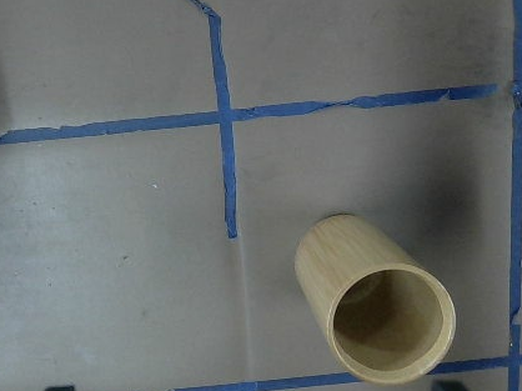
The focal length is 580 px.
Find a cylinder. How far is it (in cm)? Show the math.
Pixel: (384, 312)
Edges: (304, 236), (434, 366)
Span in the image = sqrt((434 - 304)^2 + (366 - 236)^2) = 184 px
Real span ≈ 14.1 cm
Distance = focal length * real span / span in the image = 580 * 14.1 / 184 = 44.4 cm
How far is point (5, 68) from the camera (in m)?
0.45
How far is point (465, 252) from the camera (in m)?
0.49
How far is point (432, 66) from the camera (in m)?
0.46
